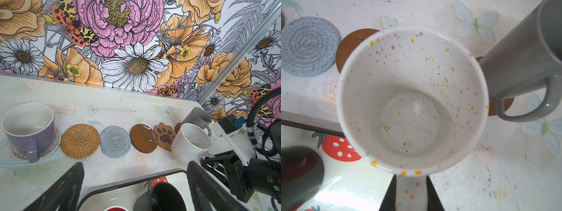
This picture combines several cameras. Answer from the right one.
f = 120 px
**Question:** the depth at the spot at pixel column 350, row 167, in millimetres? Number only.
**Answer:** 171

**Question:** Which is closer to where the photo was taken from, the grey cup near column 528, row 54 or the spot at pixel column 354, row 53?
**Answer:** spot at pixel column 354, row 53

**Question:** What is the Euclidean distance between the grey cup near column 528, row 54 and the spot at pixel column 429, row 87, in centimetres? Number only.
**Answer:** 10.5

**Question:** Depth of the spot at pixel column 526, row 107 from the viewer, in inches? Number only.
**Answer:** 10.2

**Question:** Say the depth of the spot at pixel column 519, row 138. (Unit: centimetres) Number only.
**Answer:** 24.2

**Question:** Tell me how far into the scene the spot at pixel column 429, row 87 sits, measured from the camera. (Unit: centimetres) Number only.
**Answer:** 12.9

